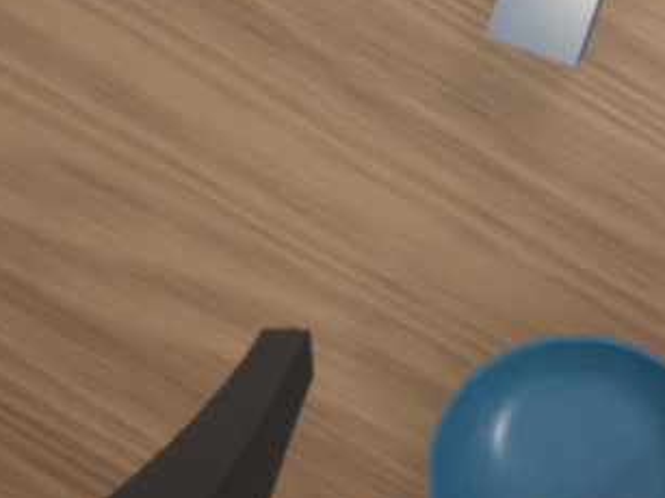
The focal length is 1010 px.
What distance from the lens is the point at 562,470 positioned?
0.486 m

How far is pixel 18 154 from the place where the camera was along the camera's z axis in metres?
0.531

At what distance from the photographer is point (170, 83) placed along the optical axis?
1.631 feet

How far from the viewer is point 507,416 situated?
0.485 metres

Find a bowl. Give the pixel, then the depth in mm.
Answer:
(583,444), 479 mm

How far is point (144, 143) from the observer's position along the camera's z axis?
510mm

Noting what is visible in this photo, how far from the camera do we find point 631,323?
46.0cm

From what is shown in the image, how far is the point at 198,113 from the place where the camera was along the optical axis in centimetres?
49.7
